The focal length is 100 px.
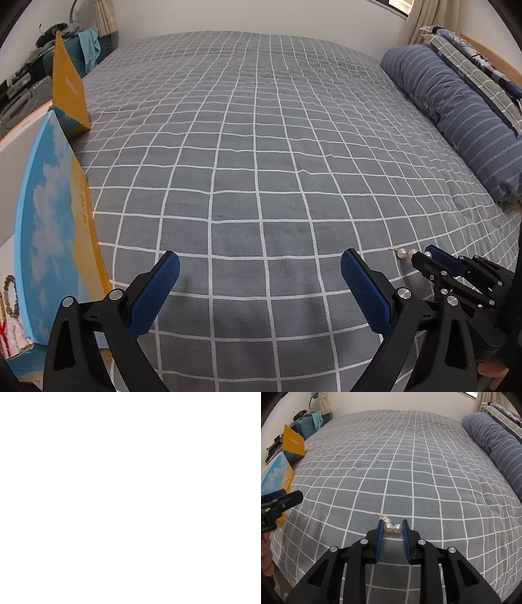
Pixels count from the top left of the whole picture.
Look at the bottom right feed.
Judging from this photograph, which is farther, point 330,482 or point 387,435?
point 387,435

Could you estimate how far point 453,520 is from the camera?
14.8cm

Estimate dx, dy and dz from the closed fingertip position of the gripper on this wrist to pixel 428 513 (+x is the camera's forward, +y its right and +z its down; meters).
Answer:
(0.028, 0.054, -0.013)

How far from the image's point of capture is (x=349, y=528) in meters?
0.140

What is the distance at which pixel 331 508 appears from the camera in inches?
6.28

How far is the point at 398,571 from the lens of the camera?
0.351ft

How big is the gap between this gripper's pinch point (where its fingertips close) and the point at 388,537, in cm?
2.2

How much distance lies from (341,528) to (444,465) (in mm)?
281

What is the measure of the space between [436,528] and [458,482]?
132mm

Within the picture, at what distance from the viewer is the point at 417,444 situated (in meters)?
0.320

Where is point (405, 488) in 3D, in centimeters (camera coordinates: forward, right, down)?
(18.6, 2.0, -1.8)

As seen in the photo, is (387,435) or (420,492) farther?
(387,435)

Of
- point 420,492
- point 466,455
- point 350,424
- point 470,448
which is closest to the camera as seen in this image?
point 420,492

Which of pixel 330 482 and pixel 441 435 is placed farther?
pixel 441 435

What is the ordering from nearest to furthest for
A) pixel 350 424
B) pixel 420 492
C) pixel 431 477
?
pixel 420 492 < pixel 431 477 < pixel 350 424

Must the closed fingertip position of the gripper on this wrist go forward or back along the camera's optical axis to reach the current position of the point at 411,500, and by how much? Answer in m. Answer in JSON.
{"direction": "forward", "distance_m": 0.041}

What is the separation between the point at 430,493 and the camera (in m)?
0.180

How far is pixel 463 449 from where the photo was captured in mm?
343

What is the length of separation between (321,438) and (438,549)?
32.75 inches

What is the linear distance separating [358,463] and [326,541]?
0.196m

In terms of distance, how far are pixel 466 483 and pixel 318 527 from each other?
13.00 inches

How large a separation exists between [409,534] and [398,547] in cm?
5.4

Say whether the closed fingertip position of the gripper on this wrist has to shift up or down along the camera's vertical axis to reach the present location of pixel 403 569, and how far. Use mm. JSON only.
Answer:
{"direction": "down", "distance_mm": 57}

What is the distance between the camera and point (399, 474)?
0.682 feet

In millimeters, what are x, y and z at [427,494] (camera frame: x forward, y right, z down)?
(178, 60, -7)

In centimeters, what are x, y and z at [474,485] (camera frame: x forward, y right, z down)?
(19.4, 20.6, -3.1)

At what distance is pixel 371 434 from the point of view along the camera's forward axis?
0.400 m
